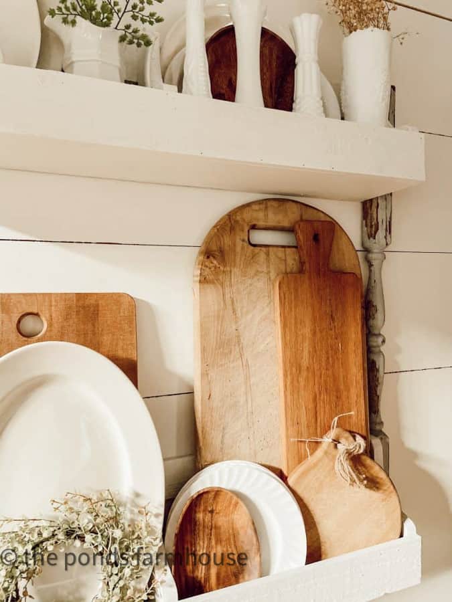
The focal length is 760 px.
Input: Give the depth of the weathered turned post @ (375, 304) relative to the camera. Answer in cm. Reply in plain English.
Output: The depth is 129 centimetres.
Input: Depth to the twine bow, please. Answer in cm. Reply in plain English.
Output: I'd say 118 centimetres.
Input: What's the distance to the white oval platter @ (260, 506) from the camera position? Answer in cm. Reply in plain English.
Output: 112 centimetres or so.
